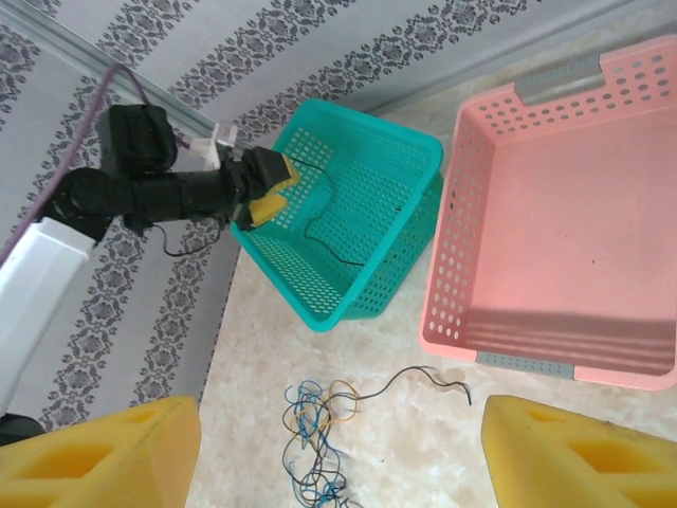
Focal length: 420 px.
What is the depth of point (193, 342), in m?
0.856
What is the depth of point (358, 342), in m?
0.576
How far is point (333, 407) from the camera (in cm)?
56.6
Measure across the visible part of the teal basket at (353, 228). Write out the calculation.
Physical size ≈ 26.4 cm
Edges: (294, 307), (388, 121)
Apparent size = √((388 - 294)² + (307 - 121)²) = 208 px
